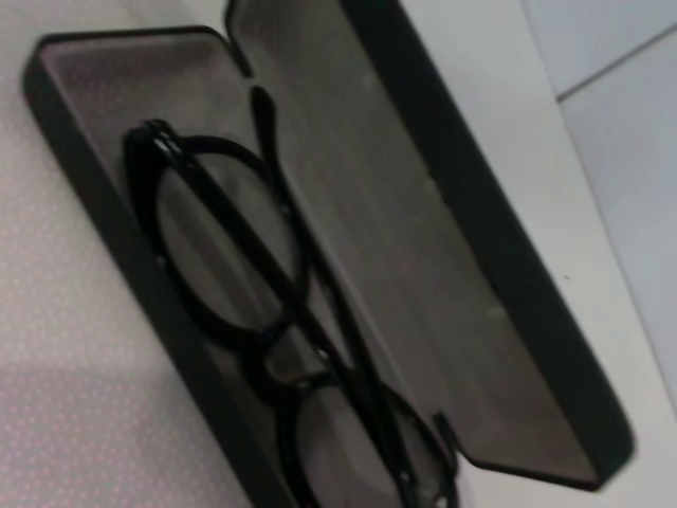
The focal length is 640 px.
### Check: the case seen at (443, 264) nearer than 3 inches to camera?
no

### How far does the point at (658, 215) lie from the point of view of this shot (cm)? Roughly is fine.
About 38 centimeters from the camera.

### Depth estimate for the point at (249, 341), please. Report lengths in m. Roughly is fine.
It's 0.17 meters away.

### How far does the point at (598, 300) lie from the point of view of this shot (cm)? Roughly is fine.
38 centimeters from the camera.

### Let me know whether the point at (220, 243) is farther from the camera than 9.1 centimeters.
yes

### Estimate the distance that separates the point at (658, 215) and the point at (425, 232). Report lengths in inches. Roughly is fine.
11 inches

